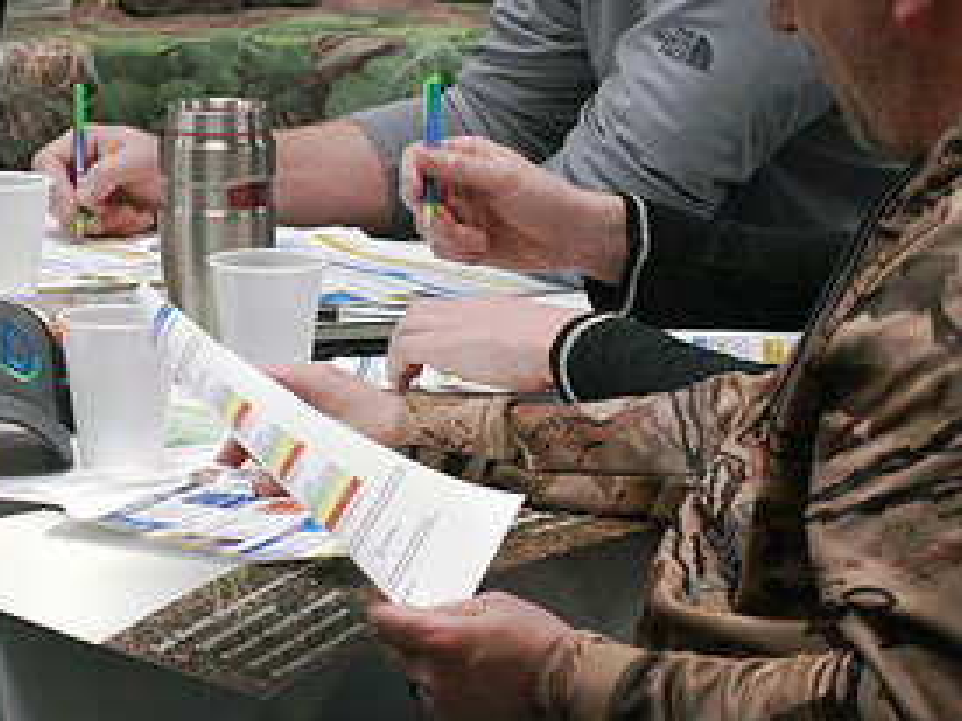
> Whats the length of the clear plastic cup at pixel 113,386
A. 19 centimeters B. 36 centimeters C. 5 centimeters D. 10 centimeters
D. 10 centimeters
> How long is the stainless steel travel mug at pixel 211,194 from one end to the other?
A. 4 centimeters B. 16 centimeters C. 8 centimeters D. 32 centimeters
B. 16 centimeters
> Which is closer to the camera if you compare the clear plastic cup at pixel 113,386 and the stainless steel travel mug at pixel 211,194?
A. the clear plastic cup B. the stainless steel travel mug
A. the clear plastic cup
